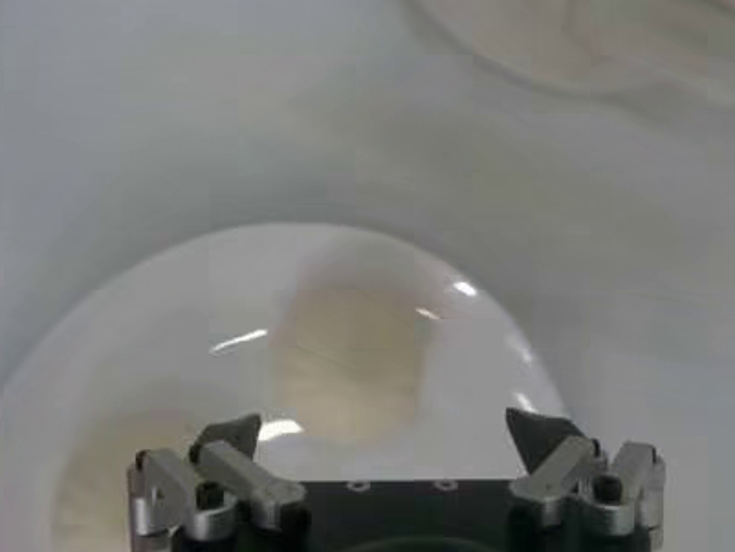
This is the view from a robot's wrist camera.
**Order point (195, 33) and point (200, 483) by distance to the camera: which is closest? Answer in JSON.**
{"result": "point (200, 483)"}

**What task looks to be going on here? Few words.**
Handling pale round food on a plate

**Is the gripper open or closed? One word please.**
Open

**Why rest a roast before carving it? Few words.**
So it keeps more of its juices

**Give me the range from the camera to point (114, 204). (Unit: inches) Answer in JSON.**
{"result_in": 11.7}

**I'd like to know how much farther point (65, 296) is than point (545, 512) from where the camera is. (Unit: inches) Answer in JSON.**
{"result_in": 5.7}

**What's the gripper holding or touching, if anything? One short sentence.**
The gripper isn't holding anything.

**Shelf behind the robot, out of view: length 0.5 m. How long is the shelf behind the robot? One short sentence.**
The shelf is 0.5 m long.

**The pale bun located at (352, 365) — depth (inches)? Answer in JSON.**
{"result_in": 12.7}

